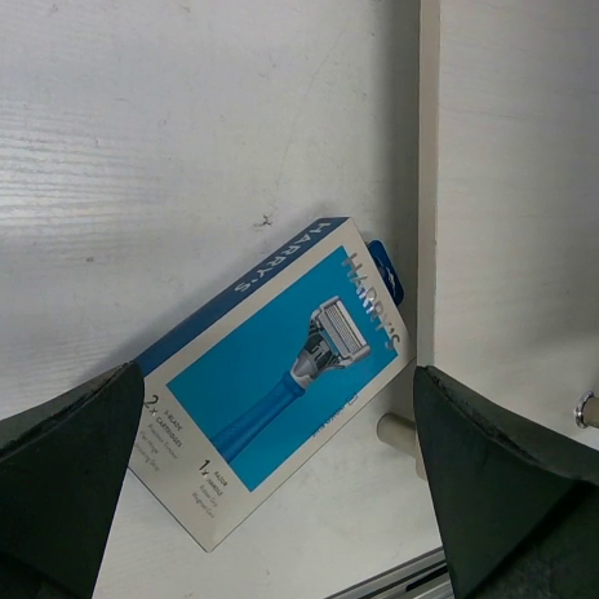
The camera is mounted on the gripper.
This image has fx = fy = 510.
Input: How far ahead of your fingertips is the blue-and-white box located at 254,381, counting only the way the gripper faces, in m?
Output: ~0.074 m
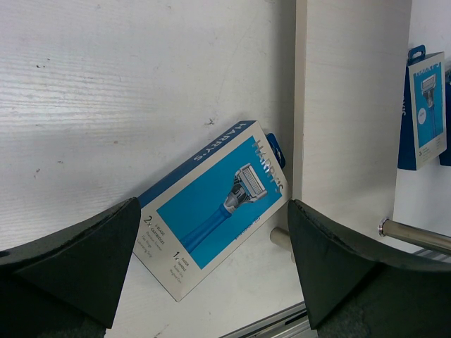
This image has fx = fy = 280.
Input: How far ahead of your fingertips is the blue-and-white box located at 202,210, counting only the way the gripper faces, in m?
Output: ~0.072 m
